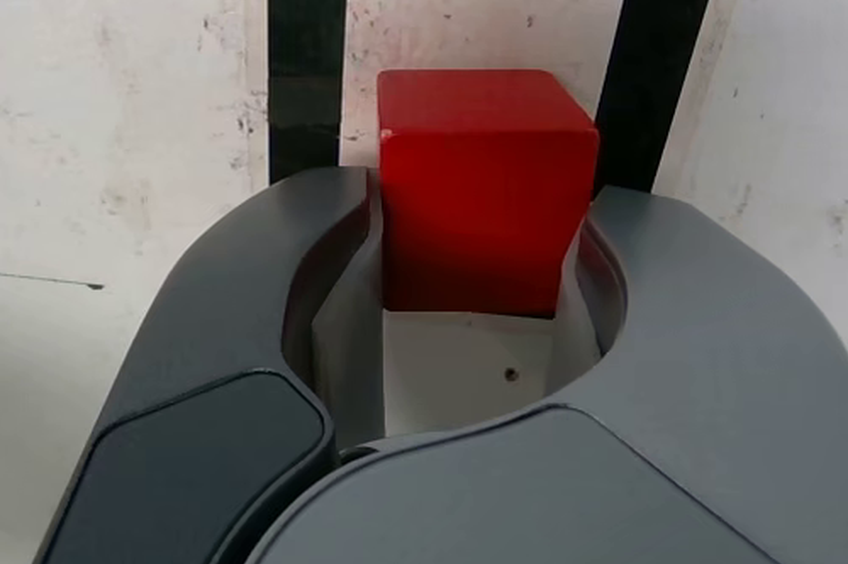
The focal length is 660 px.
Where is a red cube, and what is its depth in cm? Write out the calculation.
Position in the image: (485, 151)
Edge pixels: (382, 193), (591, 193)
Apparent span = 591 − 382 = 209 px
Physical span ≈ 3.6 cm
Depth = focal length × physical span ÷ apparent span = 660 × 3.6 ÷ 209 = 11.4 cm
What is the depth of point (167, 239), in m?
0.184
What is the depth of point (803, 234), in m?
0.166
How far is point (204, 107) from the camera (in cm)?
16.4
